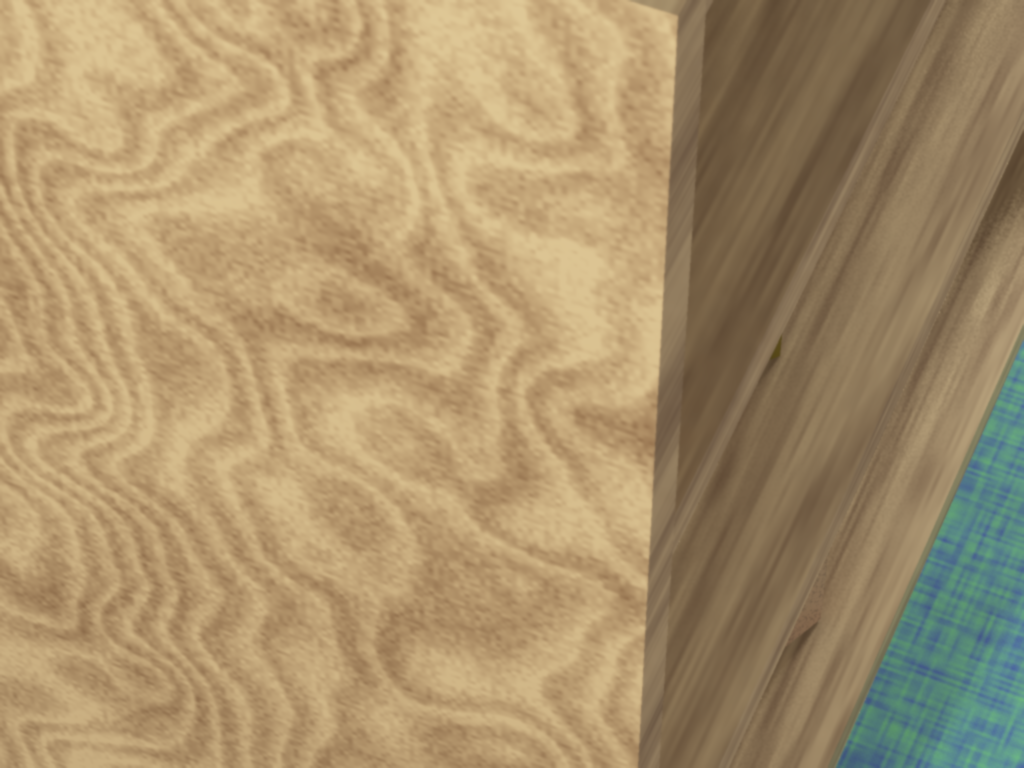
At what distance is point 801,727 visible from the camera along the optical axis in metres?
1.150

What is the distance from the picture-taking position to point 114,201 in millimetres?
752

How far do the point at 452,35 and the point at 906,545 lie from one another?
555 mm

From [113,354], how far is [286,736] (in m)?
0.136

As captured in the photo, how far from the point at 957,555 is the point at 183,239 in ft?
1.686

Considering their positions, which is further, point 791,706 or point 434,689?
point 791,706

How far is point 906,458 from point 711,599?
25.6 centimetres

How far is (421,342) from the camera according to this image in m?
0.745

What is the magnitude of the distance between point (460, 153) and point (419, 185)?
1.6 centimetres

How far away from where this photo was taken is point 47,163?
2.468ft

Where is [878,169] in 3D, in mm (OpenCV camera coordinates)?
(108, -63, 1072)

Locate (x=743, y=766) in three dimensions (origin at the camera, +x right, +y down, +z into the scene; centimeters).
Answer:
(7.3, 12.0, 114.1)

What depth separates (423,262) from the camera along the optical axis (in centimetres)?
72.5

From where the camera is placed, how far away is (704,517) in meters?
0.992

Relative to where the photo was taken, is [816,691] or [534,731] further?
[816,691]

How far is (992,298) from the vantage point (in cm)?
126.0

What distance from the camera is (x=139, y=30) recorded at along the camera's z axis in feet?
2.319

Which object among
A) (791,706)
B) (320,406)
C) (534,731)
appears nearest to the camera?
(320,406)

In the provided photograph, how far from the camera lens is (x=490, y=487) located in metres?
0.774

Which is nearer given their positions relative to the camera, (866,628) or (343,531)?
(343,531)

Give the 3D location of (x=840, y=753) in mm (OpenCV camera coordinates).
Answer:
(105, 118, 1160)

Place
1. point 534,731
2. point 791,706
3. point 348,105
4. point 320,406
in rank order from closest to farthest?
point 348,105
point 320,406
point 534,731
point 791,706

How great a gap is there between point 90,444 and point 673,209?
194mm
